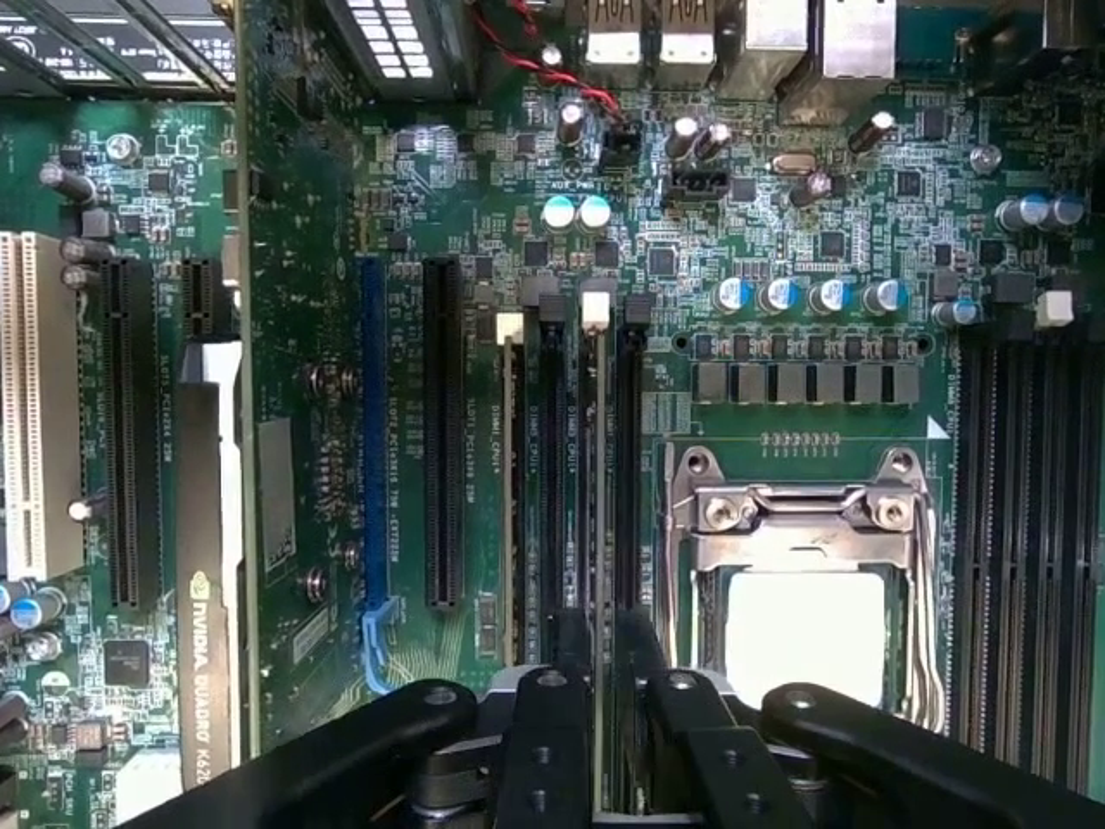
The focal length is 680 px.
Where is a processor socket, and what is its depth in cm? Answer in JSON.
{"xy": [801, 588], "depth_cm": 17.9}
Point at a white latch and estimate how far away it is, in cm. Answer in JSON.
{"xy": [510, 327], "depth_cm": 16.1}
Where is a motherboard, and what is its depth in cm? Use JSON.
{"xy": [814, 227], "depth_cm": 18.1}
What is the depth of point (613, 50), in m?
0.163
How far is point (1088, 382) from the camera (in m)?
0.182
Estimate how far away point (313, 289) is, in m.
0.136
